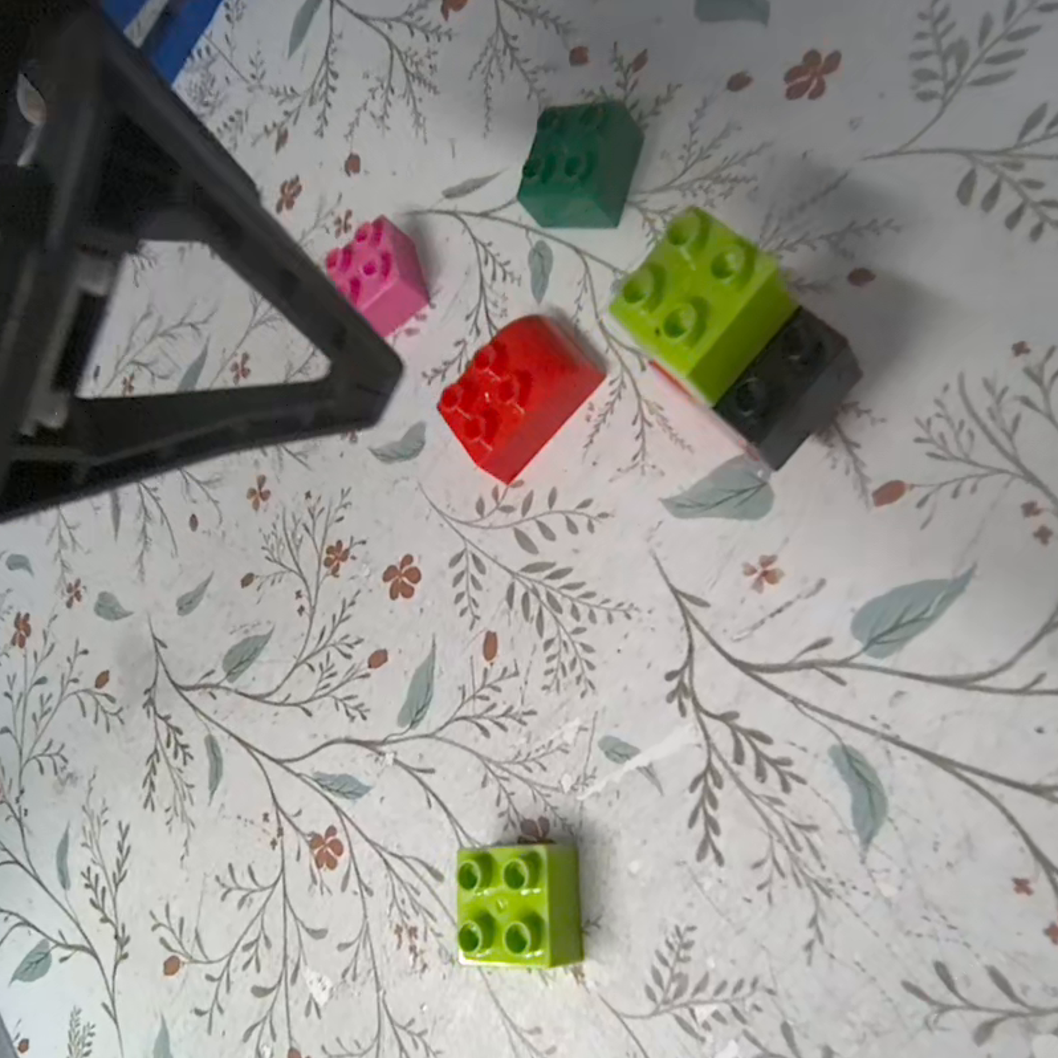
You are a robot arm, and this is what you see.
Width-wise, the lime green brick at (707, 306) comes in at 3.5 cm.
From the viewpoint of this photo, the lime green brick at (707, 306) is 21.4 cm away.
A string stretched from the pink brick at (371, 268) to the lime green brick at (707, 306) would measure 17.3 cm.
